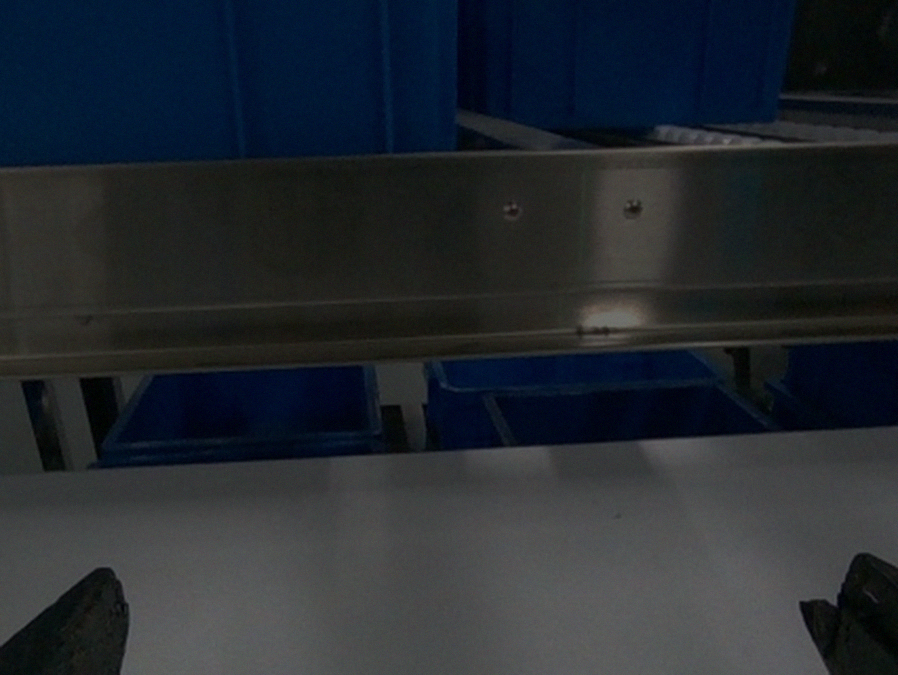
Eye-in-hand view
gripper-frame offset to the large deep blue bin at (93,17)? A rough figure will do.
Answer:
In gripper coordinates, the offset from the fingertips to the large deep blue bin at (93,17) is 0.14 meters left, 0.03 meters up and 0.33 meters forward.
